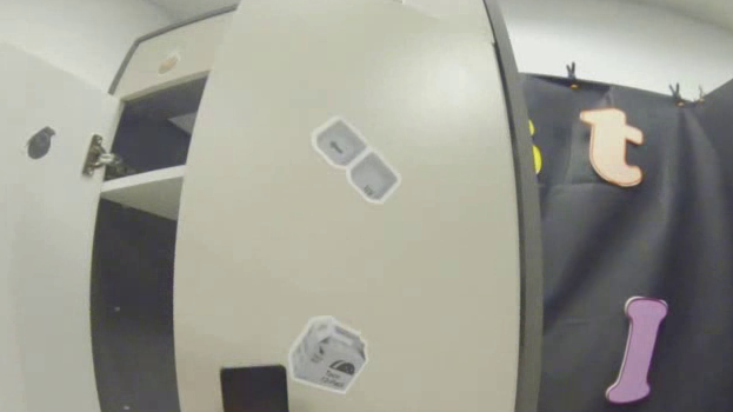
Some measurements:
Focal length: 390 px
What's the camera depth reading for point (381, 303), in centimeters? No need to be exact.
Approximately 28 centimetres.
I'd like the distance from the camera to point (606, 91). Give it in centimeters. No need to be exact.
The camera is 96 centimetres from point (606, 91).
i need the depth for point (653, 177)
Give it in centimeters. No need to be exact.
Somewhere near 83 centimetres.
